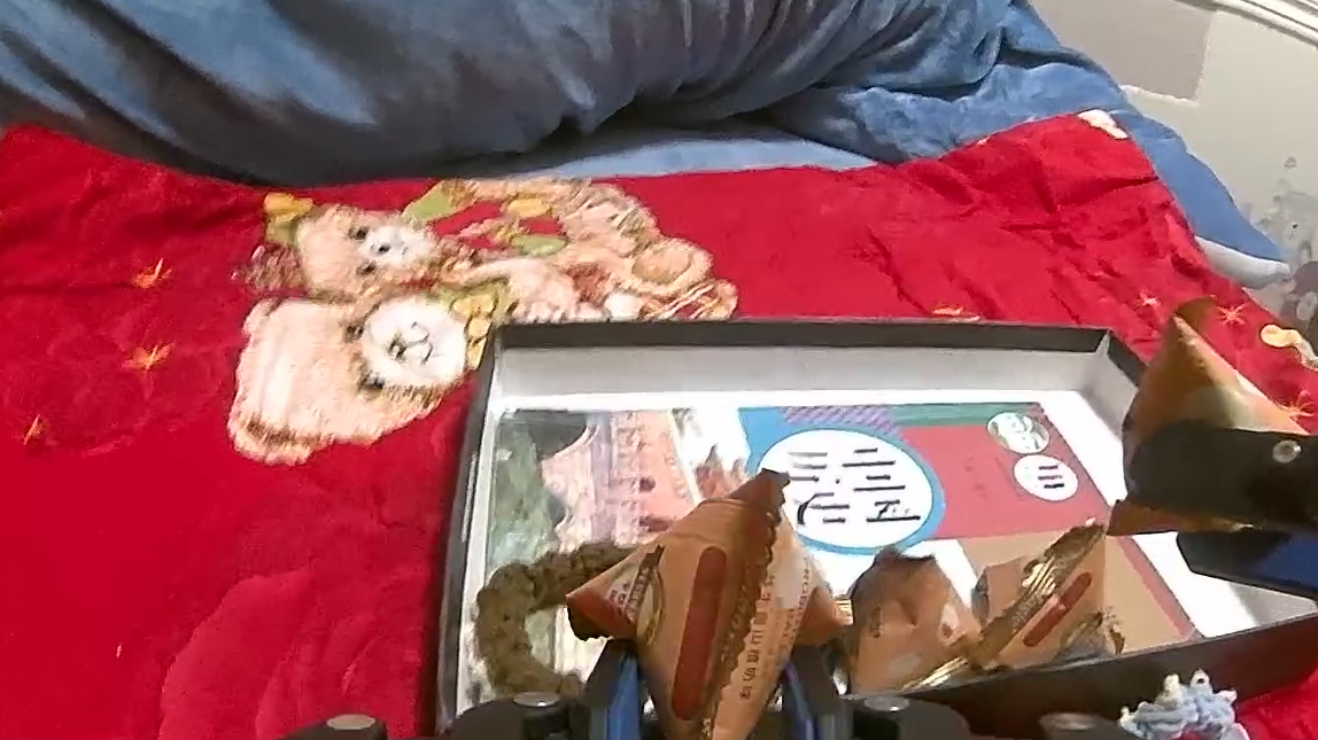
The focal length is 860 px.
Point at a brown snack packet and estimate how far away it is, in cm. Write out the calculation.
Pixel: (914, 620)
Edges: (846, 654), (949, 581)
Size in pixels = sqrt((949 - 846)**2 + (654 - 581)**2) = 126 px
Actual size ~ 3.8 cm
Depth = focal length * actual size / size in pixels = 860 * 3.8 / 126 = 25.9 cm
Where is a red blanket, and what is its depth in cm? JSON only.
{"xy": [142, 537], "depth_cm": 27.9}
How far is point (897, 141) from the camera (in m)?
0.799
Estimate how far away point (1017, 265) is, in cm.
57.7
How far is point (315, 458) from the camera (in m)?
0.342
